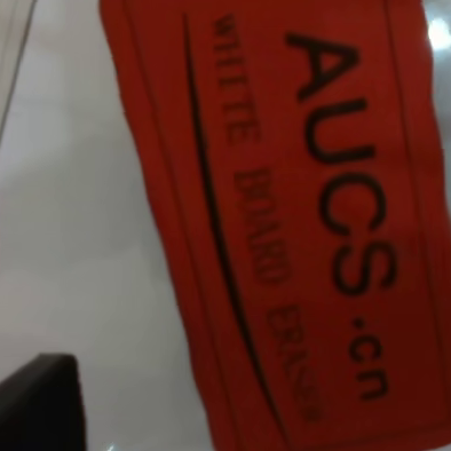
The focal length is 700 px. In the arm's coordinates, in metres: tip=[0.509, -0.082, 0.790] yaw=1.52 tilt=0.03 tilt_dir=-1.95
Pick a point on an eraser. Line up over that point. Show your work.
Eraser: at (291, 192)
Spot straight below the gripper: (330, 328)
Error right in the image ≈ -0.007 m
Error up in the image ≈ 0.028 m
Image right, in the arm's axes = (cos(yaw), sin(yaw)) = (cos(1.52), sin(1.52)) = (0.051, 0.999)
Image up, in the arm's axes = (-sin(yaw), cos(yaw)) = (-0.999, 0.051)
Move = error right · image right + error up · image up = -0.007 · (0.051, 0.999) + 0.028 · (-0.999, 0.051) = (-0.028, -0.006) m
New position = tip + move = (0.509, -0.082) + (-0.028, -0.006) = (0.481, -0.088) m
Distance to move = √((-0.028)² + (-0.006)²) = 0.029 m
Lined up to begin with (within 0.02 m)? 0.029 ≥ 0.02, so no
